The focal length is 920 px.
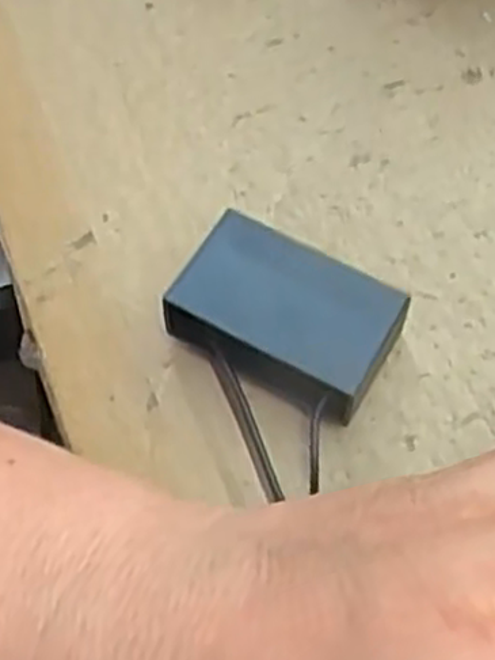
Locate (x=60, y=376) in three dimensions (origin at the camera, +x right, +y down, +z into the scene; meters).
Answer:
(-0.044, 0.011, 0.225)

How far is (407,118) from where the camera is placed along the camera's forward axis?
239mm

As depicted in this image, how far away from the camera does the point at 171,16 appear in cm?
25.4

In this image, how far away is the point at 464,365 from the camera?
21.5 cm

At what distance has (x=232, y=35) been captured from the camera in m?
0.252

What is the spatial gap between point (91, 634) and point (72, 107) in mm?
148

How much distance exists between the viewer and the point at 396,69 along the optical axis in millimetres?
244

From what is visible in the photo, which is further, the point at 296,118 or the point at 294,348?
the point at 296,118

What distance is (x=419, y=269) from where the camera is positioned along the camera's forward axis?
224mm

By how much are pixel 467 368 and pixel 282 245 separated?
52 millimetres

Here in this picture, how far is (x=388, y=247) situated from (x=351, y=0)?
0.258 ft

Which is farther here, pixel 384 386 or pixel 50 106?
pixel 50 106

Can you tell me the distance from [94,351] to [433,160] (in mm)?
98

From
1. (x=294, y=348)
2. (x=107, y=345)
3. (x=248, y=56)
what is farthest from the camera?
(x=248, y=56)

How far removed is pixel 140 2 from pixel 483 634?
200mm

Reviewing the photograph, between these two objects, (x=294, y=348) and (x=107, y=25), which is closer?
(x=294, y=348)

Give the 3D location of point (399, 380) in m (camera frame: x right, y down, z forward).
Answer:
(0.035, 0.012, 0.216)

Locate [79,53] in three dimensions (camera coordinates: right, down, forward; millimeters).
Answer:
(-47, -78, 256)

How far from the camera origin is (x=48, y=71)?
0.839 ft

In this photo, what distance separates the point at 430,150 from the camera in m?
0.235

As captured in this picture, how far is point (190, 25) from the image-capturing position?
253 mm

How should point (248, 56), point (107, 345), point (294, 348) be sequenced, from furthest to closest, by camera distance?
1. point (248, 56)
2. point (107, 345)
3. point (294, 348)

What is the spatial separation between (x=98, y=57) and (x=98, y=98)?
0.045 feet
